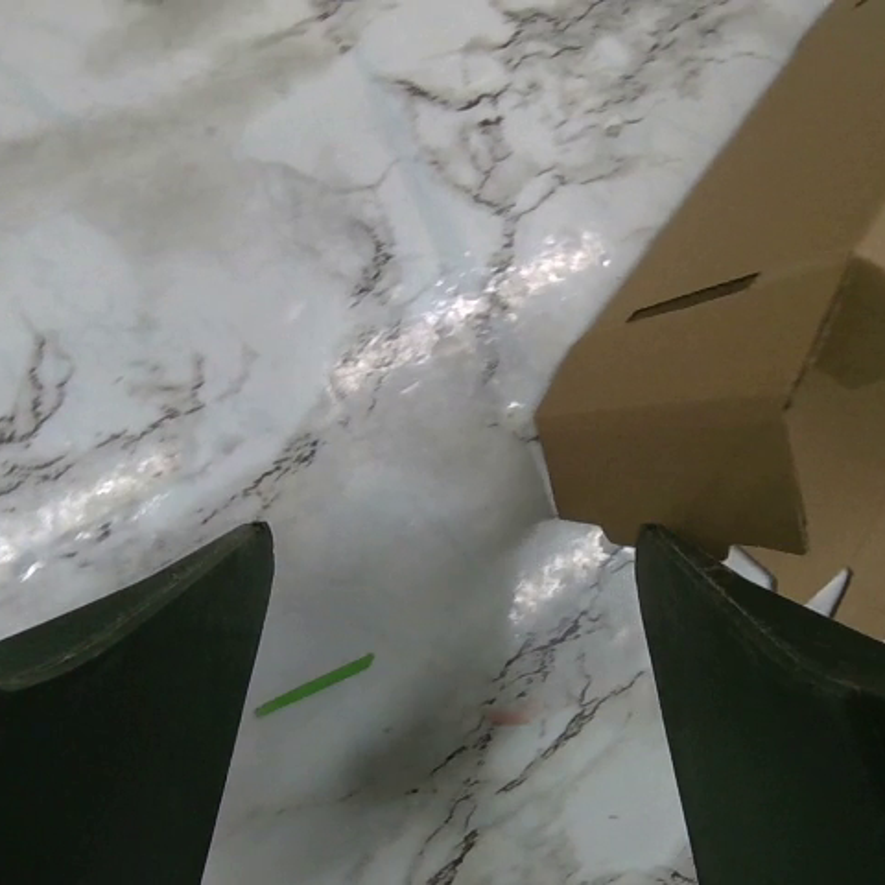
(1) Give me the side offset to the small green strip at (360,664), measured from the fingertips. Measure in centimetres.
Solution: 2.2 centimetres left
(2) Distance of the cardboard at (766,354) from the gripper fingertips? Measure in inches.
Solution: 2.8 inches
